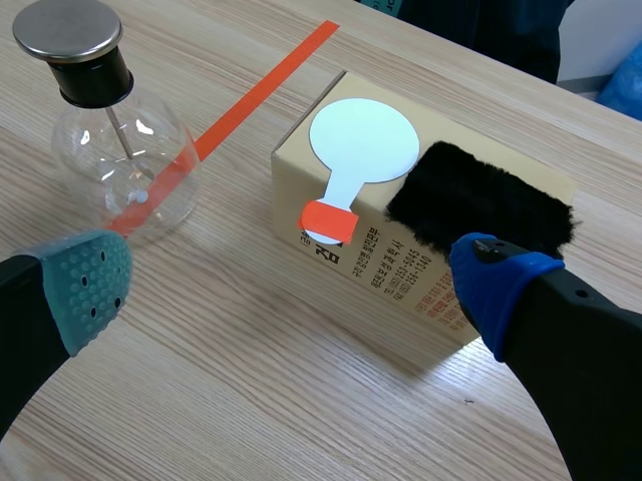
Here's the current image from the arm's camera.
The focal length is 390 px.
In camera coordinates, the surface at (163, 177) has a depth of 0.276m.
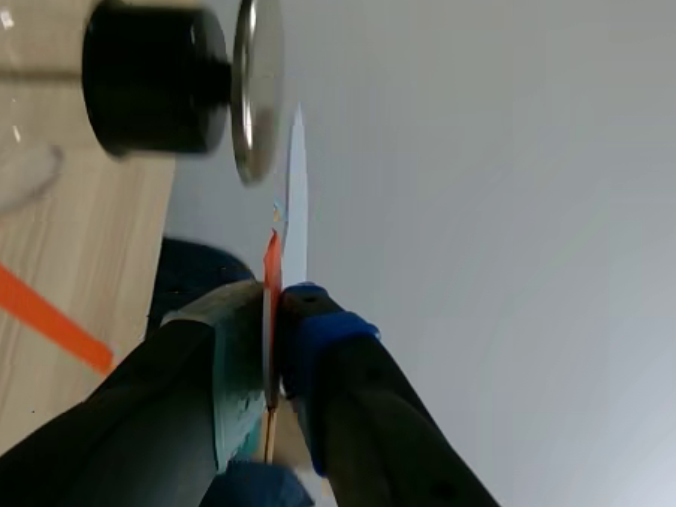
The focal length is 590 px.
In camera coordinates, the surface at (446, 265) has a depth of 0.914m.
